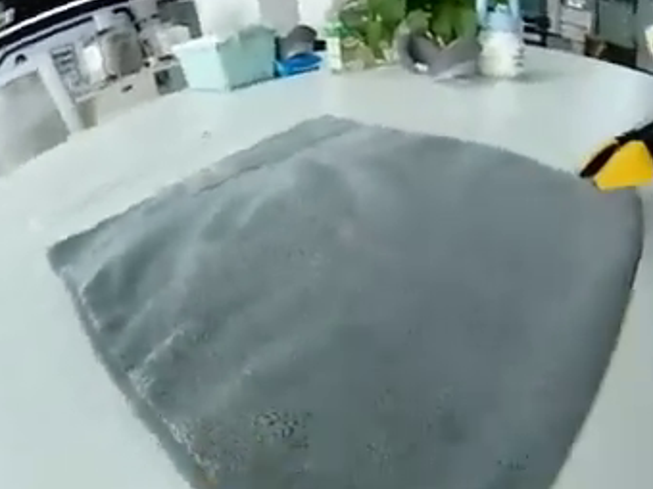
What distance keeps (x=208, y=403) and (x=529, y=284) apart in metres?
0.168

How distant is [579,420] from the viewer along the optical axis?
0.418 ft

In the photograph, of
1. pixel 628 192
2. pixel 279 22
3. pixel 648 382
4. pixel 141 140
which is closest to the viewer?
pixel 648 382

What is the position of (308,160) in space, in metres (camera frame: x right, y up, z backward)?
(-0.017, 0.078, -0.371)

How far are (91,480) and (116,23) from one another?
7.633 metres

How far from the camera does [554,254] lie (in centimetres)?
21.5

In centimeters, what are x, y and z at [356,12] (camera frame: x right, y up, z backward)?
(6.2, 50.6, -77.2)

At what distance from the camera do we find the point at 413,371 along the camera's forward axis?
15.8cm

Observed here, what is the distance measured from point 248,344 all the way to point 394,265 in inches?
3.49

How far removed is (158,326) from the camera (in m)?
0.199

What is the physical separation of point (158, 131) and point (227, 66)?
27.9 cm

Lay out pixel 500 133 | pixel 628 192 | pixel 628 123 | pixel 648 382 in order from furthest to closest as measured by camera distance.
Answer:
pixel 628 123 → pixel 500 133 → pixel 628 192 → pixel 648 382

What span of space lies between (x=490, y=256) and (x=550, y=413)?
0.104 metres

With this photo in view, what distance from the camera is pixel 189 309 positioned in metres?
0.207

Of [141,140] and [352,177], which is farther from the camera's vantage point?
[141,140]

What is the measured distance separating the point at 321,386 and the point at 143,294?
132mm

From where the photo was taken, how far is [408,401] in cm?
14.5

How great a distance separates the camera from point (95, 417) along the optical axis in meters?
0.157

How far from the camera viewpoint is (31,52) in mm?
4880

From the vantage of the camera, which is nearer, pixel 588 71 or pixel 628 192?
pixel 628 192

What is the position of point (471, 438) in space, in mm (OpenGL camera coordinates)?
(53, -68, -129)

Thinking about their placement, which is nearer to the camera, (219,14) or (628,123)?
(628,123)

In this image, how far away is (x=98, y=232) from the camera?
32.1cm
